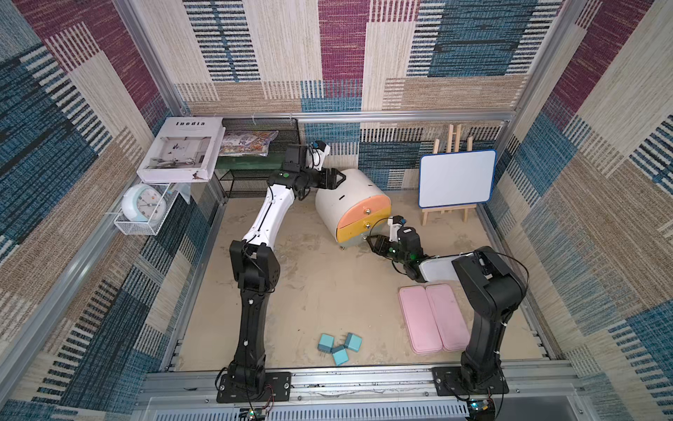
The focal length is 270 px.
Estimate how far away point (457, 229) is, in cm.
110.0
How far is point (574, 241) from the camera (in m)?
0.752
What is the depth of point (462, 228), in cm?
111.2
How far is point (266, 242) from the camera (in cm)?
59.5
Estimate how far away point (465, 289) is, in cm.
55.9
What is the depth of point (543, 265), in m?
0.878
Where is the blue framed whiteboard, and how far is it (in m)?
(463, 176), 1.024 m
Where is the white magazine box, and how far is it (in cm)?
(189, 146), 77.3 cm
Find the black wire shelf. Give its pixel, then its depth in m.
(237, 183), 1.205 m
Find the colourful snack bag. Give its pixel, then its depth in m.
(235, 142), 0.857 m
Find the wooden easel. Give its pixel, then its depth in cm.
(457, 128), 96.7 cm
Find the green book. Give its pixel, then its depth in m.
(239, 162), 0.952 m
